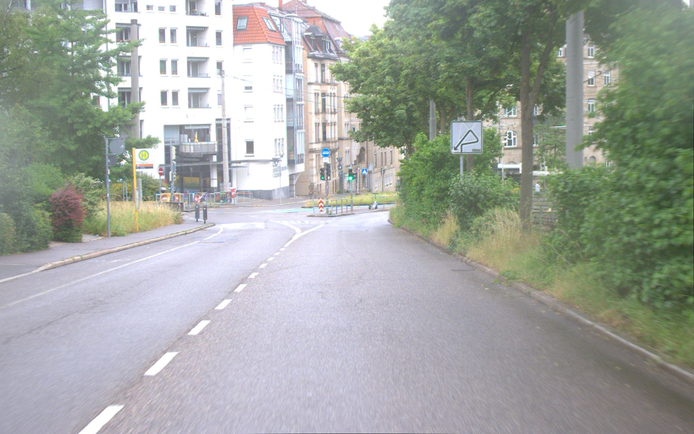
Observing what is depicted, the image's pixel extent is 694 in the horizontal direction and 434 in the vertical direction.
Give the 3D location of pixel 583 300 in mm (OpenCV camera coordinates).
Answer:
(2952, 1075, 15294)

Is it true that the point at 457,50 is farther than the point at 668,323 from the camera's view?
Yes

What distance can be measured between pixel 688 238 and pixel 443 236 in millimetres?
26183

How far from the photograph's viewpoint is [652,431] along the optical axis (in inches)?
312

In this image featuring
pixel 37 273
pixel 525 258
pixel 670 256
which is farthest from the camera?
pixel 37 273

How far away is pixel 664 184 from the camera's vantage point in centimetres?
1135

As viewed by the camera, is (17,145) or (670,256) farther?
(17,145)

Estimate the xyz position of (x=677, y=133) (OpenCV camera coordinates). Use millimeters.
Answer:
(2855, -672, 10607)

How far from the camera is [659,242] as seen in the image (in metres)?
11.7

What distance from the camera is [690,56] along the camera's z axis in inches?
426

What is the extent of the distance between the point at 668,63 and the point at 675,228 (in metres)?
1.50

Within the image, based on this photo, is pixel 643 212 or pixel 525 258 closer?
pixel 643 212

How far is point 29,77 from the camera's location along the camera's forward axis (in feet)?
215

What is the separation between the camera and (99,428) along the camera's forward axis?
315 inches

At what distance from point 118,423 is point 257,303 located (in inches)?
350

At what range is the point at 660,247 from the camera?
11677mm

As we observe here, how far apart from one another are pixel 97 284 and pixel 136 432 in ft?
47.4

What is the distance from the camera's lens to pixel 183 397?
9305 mm

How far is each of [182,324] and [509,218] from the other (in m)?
14.3

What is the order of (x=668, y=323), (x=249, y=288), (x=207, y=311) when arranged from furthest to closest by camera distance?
1. (x=249, y=288)
2. (x=207, y=311)
3. (x=668, y=323)

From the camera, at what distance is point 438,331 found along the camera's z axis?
1370 centimetres

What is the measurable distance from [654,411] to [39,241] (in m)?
26.1

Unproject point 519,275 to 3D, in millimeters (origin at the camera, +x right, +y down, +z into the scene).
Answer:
(2842, 1008, 20149)
